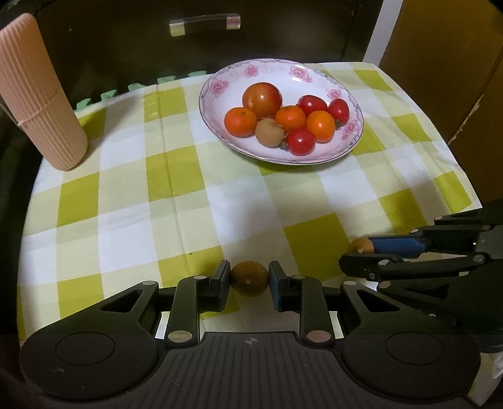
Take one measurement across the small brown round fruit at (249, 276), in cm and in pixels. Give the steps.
Actual size: about 2.2 cm
Edges: (249, 260), (249, 296)
Apparent size = 296 - 260 = 36 px
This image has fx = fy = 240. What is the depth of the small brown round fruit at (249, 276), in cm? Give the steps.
Distance = focal length * actual size / apparent size = 240 * 2.2 / 36 = 14.7 cm
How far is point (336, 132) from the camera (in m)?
0.242
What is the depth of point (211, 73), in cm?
30.4
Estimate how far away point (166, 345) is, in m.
0.057
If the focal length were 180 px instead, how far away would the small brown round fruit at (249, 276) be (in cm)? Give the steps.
Distance = focal length * actual size / apparent size = 180 * 2.2 / 36 = 11.0 cm
